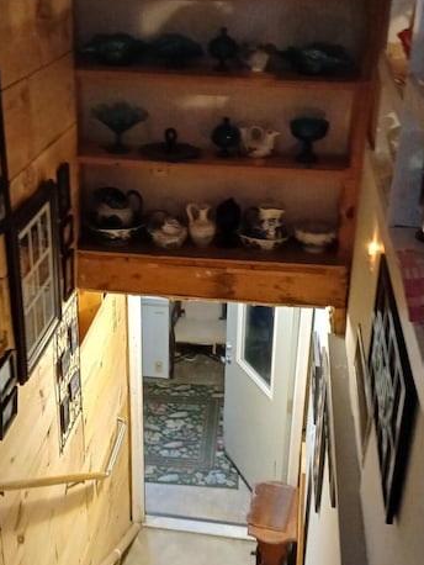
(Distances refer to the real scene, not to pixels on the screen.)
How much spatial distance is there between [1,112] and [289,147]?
4.91ft

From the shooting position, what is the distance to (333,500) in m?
2.93

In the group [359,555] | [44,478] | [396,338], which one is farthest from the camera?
[44,478]

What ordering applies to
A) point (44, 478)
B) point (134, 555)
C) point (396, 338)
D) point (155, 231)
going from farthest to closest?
point (134, 555), point (155, 231), point (44, 478), point (396, 338)

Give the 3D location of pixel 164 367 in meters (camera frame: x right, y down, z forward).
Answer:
(-0.41, 0.72, 6.78)

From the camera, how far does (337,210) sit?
143 inches

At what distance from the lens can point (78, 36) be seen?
3.41 m

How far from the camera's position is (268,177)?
3.60 m

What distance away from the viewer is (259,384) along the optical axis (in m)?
5.30

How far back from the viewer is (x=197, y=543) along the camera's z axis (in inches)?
211

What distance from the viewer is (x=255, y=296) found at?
357cm

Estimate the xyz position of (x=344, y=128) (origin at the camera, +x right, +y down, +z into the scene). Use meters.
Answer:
(0.55, -0.64, 3.48)

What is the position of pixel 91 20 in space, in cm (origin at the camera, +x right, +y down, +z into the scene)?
(-51, -109, 340)

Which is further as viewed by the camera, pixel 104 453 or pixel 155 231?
pixel 104 453

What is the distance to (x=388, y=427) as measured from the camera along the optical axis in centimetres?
199

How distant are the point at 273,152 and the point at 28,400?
4.83 ft

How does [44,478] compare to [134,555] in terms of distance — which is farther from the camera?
[134,555]

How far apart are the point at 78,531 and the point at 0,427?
152cm

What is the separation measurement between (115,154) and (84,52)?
428 mm

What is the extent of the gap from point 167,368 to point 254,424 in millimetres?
1464

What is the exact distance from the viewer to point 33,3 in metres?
2.75

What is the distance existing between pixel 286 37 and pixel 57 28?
943 millimetres

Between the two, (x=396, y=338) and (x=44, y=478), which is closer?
(x=396, y=338)
